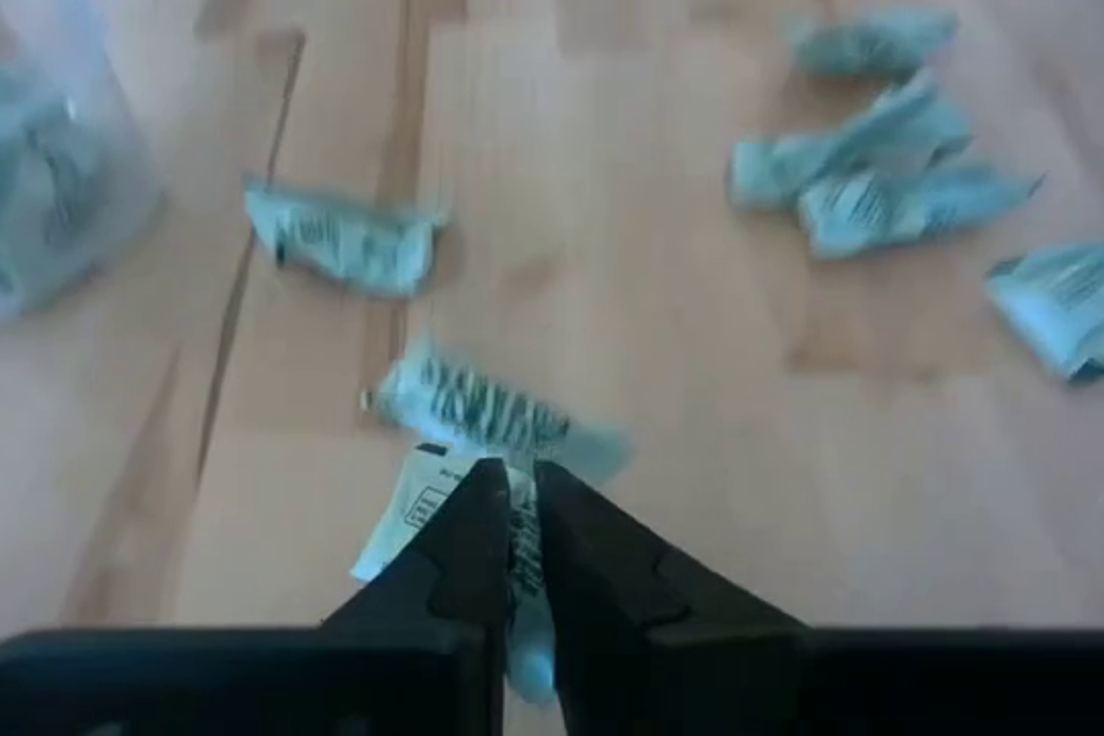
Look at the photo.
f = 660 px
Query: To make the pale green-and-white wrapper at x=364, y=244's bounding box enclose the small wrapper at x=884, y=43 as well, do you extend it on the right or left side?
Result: right
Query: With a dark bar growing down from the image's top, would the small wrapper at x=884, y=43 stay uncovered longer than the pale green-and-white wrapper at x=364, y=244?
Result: no
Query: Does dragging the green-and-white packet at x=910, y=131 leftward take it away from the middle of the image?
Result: no
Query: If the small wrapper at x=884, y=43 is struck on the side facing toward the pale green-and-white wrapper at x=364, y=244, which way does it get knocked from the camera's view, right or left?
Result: right
